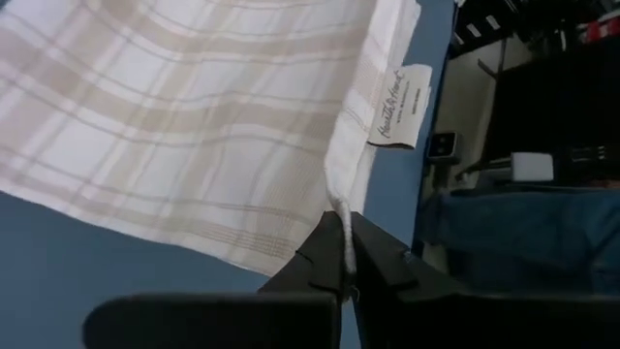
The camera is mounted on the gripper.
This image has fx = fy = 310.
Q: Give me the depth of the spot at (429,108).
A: 531mm, roughly.
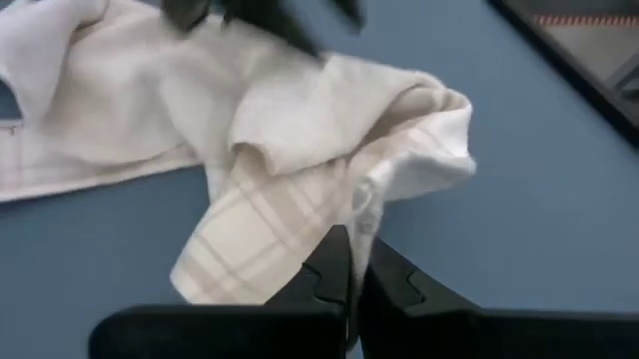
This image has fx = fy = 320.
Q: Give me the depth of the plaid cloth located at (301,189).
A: 224mm, roughly.
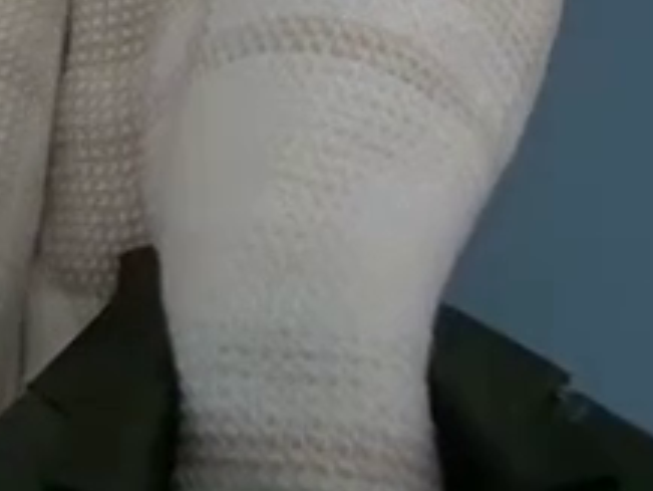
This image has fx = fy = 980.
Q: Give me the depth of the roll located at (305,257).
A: 81mm, roughly.
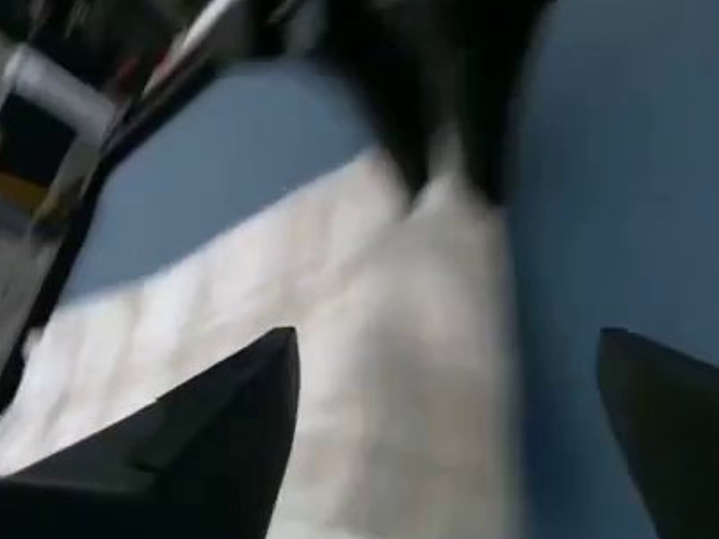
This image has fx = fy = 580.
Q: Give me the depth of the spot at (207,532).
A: 68mm, roughly.
